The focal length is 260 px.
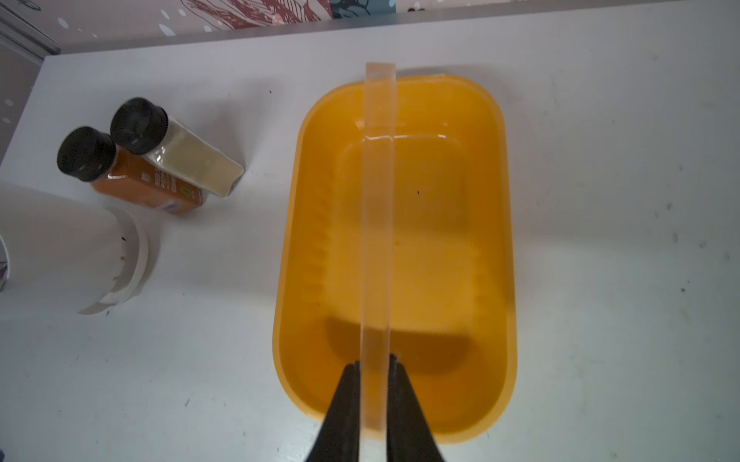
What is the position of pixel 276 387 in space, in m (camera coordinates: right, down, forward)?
(-0.088, 0.139, 0.244)

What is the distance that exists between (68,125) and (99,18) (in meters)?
0.17

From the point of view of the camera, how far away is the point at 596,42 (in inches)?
10.11

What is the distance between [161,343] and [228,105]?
0.871ft

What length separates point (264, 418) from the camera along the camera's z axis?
0.789 feet

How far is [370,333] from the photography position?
85mm

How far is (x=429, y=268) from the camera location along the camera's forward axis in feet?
0.78

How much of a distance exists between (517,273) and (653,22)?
26.9 cm

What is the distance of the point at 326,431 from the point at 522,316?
8.29 inches

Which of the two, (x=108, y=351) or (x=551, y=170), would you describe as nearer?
(x=551, y=170)

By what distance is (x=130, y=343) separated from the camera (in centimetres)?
28.1

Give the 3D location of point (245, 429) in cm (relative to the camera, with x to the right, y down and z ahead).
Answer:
(-11.6, 17.5, 24.2)

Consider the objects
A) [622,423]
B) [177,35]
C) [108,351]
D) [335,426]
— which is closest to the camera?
[335,426]

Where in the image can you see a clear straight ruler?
(379, 219)

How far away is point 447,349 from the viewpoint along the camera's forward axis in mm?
222

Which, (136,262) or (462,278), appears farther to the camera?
(136,262)

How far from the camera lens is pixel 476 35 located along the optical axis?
0.28 meters

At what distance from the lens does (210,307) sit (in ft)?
0.89
